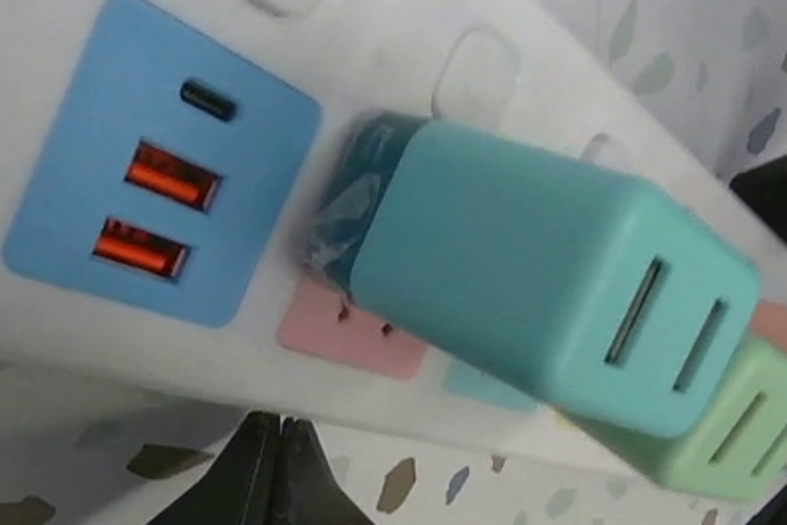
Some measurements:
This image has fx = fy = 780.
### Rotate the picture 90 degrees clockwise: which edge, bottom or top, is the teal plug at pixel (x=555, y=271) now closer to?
bottom

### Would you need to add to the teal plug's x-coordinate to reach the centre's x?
no

